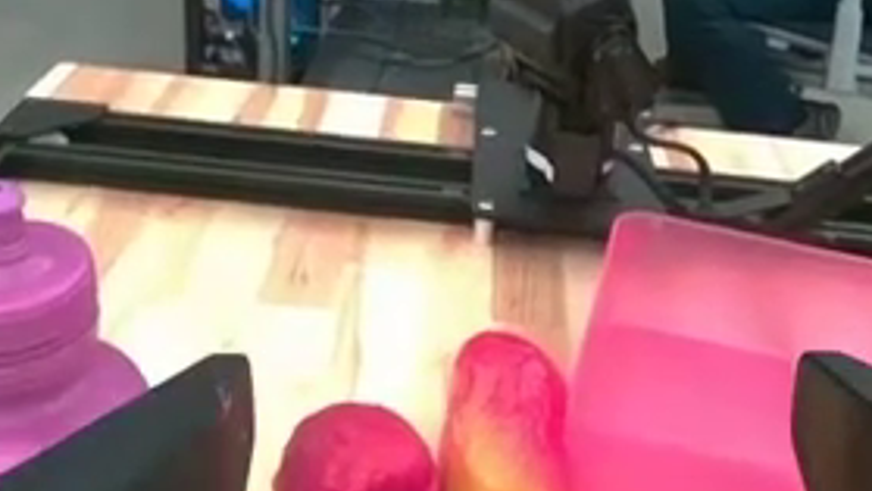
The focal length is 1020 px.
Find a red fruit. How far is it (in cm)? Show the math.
Location: (360, 476)
Edge pixels: (280, 469), (439, 482)
Size in the image = √((439 − 280)² + (482 − 469)²) = 160 px
True size ≈ 6.2 cm
Distance = focal length × true size ÷ size in the image = 1020 × 6.2 ÷ 160 = 39.5 cm
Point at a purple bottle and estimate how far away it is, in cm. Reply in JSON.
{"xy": [14, 373], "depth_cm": 25.2}
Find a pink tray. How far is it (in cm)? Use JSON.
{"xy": [723, 301], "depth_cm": 55.0}
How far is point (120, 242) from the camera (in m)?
0.60
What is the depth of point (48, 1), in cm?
311.7
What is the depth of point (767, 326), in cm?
55.2
